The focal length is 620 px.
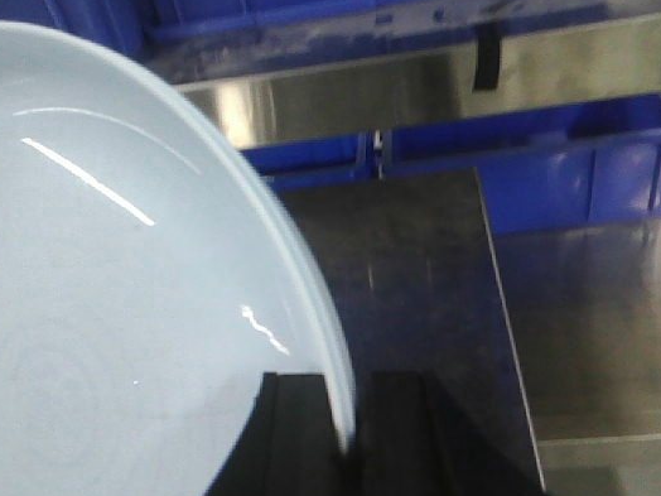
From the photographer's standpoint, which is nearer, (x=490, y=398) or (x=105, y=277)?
(x=105, y=277)

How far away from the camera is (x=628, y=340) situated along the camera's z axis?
0.864 meters

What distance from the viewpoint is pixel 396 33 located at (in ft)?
1.721

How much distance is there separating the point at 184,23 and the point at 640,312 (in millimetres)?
720

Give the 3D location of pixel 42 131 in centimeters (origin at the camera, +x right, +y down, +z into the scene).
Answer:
(-6.8, -2.8, 15.1)

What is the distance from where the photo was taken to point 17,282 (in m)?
0.158

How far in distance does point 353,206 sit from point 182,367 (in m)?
0.377

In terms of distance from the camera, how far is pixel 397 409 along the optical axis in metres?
0.100

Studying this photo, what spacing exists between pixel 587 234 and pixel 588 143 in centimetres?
16.6

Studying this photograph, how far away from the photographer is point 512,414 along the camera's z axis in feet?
1.050

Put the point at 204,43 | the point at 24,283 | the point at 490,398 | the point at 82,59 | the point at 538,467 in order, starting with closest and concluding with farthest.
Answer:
the point at 82,59 → the point at 24,283 → the point at 538,467 → the point at 490,398 → the point at 204,43

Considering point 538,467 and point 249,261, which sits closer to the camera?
point 249,261

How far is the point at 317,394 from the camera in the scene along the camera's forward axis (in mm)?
107

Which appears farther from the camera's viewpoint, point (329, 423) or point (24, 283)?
point (24, 283)

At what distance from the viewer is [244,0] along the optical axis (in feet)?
2.137

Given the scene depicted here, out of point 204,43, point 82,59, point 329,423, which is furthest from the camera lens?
point 204,43

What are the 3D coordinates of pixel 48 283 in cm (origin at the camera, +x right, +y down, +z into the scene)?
(-6.9, 0.9, 15.6)

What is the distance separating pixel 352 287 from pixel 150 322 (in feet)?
0.952

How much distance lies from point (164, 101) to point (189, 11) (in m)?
0.591

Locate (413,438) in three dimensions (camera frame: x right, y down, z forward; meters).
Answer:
(0.012, 0.029, 0.094)

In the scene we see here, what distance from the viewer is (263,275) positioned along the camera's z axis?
134 mm

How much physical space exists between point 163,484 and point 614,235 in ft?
3.345

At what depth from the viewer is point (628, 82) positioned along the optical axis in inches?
18.40
